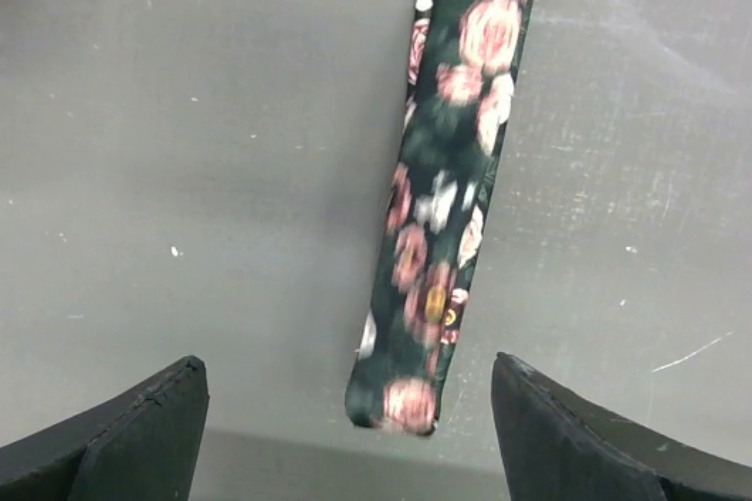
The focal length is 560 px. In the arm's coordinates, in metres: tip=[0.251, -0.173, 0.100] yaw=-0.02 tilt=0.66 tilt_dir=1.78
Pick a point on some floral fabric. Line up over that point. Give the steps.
Floral fabric: pixel (473, 0)
Going straight down, the gripper lands at: (375, 317)
Error right in the picture ≈ 0.031 m
Error up in the picture ≈ 0.107 m
Picture right, in the arm's axes = (cos(yaw), sin(yaw)) = (cos(-0.02), sin(-0.02)) = (1.000, -0.020)
Picture up, in the arm's axes = (-sin(yaw), cos(yaw)) = (0.020, 1.000)
Move = error right · picture right + error up · picture up = 0.031 · (1.000, -0.020) + 0.107 · (0.020, 1.000) = (0.033, 0.106) m
New position = tip + move = (0.251, -0.173) + (0.033, 0.106) = (0.284, -0.067) m
Distance to move = √(0.033² + 0.106²) = 0.111 m
Lined up before the move (within 0.02 m)? 0.111 ≥ 0.02, so no
